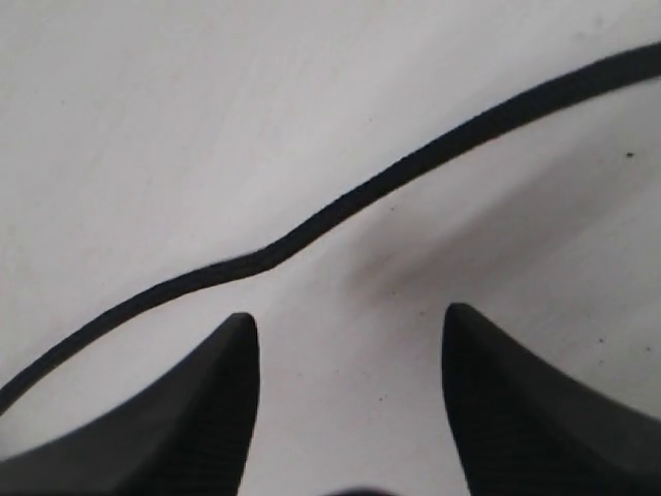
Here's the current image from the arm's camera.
the spot at pixel 92,303 camera distance: 19.7 centimetres
the spot at pixel 495,276 camera depth: 14.8 centimetres
the spot at pixel 125,430 depth value: 6.9 centimetres
the spot at pixel 418,104 camera distance: 14.7 centimetres
Distance (the spot at pixel 125,430, the spot at pixel 495,276): 11.0 centimetres
the spot at pixel 263,28 distance from lens: 15.8 centimetres
